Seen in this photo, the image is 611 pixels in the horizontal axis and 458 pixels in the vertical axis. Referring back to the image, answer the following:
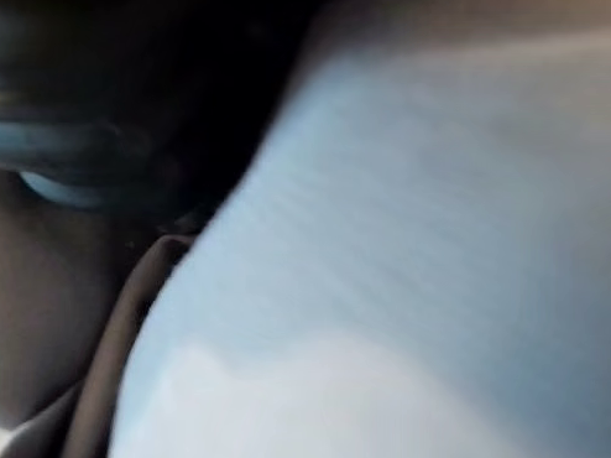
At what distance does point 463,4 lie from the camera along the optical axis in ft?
0.22

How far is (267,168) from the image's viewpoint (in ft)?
0.23

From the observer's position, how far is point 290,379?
0.06 meters

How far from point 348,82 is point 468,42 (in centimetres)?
1.8

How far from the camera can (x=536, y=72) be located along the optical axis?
0.05 meters

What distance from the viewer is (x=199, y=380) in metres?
0.07

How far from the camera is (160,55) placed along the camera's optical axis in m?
0.07

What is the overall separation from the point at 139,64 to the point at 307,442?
65 millimetres

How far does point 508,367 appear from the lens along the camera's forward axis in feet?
0.18

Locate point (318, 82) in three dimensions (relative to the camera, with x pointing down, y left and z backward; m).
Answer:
(-0.026, -0.002, -0.072)

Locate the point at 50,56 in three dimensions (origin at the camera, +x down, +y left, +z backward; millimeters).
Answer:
(-26, 39, -56)

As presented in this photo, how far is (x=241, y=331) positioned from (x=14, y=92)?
0.06 meters

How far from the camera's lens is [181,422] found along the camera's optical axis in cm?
6.8

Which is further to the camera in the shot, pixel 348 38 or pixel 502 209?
pixel 348 38

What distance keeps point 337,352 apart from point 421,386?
1.2 cm

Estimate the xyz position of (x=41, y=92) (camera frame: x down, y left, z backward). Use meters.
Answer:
(-0.021, 0.041, -0.058)

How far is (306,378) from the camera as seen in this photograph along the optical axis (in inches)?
2.41

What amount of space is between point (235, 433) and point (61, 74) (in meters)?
0.06

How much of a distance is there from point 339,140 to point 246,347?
0.131 feet

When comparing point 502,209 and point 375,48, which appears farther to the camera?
point 375,48
